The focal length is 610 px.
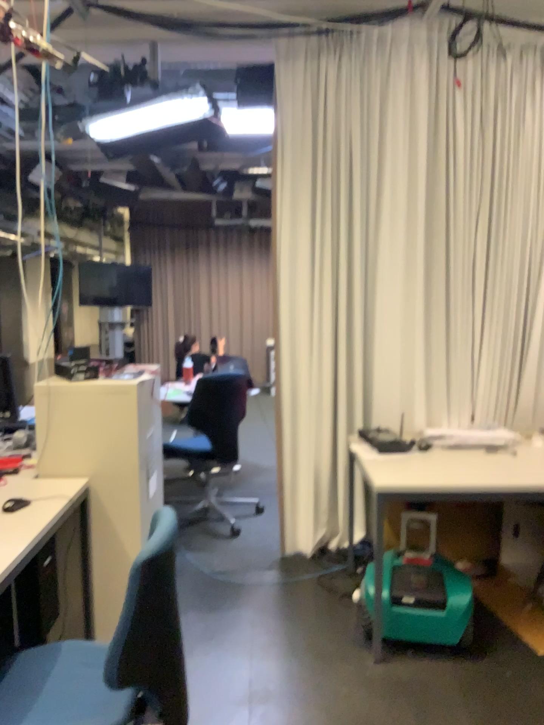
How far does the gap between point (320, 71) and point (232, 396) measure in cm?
191

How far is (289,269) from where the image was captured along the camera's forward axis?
3217 mm

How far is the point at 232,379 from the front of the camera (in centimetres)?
381

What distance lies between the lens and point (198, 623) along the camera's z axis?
2.72 metres

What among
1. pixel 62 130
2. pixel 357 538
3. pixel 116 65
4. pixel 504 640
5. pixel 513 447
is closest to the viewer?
pixel 62 130

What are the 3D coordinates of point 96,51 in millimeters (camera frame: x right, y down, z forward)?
(-883, -1546, 3039)

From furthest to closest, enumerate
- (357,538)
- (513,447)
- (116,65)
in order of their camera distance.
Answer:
(357,538)
(116,65)
(513,447)

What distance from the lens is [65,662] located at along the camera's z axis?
1.73m

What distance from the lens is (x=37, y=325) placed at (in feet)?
8.11

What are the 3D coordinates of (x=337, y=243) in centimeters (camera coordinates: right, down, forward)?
(34, -62, 323)

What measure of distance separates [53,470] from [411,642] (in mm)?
1638

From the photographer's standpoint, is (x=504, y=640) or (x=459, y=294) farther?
(x=459, y=294)

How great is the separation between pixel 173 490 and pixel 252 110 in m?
2.64

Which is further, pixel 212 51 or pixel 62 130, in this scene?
pixel 212 51

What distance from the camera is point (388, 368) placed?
335 cm

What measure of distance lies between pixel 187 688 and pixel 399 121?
2.79 meters

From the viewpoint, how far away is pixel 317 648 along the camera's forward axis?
2.52 m

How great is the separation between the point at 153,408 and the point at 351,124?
5.79 feet

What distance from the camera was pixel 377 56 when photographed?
311 cm

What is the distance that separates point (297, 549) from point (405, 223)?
1870mm

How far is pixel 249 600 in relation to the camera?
2.92 meters

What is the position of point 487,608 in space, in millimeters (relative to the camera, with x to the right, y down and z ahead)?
(1010, 1172, 2869)

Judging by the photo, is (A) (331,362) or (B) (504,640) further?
(A) (331,362)
